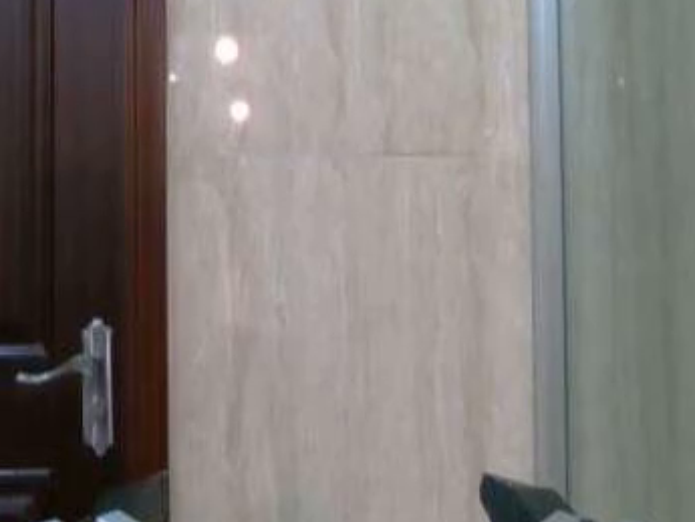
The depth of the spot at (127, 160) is 35 inches.
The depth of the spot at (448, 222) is 38 inches.
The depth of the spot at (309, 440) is 36 inches.
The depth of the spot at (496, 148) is 38 inches.
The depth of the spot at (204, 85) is 36 inches.
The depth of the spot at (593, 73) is 37 inches.
